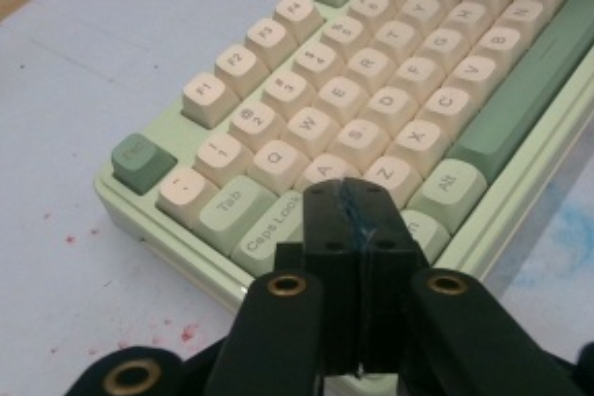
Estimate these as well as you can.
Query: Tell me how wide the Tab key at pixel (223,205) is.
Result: Around 1.6 centimeters across.
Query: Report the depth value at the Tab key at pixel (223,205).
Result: 15.2 centimeters from the camera.
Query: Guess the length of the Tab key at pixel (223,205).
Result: Best guess, 2.5 centimeters.
